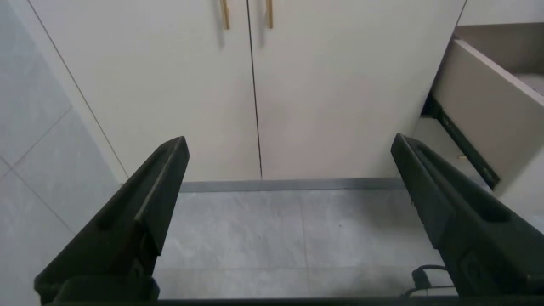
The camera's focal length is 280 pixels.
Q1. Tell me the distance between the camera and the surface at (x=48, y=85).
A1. Approx. 573 millimeters

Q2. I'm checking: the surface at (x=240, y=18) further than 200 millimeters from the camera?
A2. Yes

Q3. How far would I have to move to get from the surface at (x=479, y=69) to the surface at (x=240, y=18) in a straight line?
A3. Approx. 460 millimeters

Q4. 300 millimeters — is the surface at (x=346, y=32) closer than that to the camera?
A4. No

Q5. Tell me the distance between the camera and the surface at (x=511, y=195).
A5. Approx. 474 millimeters

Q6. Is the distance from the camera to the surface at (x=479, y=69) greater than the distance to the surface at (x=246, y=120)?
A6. No

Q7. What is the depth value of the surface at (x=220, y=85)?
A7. Approx. 624 millimeters

